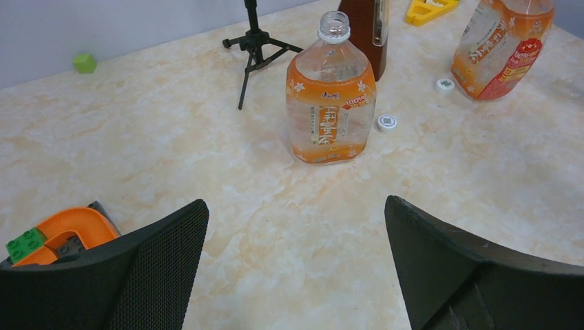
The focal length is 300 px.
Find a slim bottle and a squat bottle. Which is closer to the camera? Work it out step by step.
Slim bottle: pixel (499, 41), depth: about 41.7 cm
Squat bottle: pixel (330, 95), depth: about 31.0 cm
Comparison: 31.0 < 41.7
Closer: squat bottle
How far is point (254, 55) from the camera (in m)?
0.520
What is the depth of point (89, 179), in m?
0.419
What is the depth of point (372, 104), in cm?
32.9
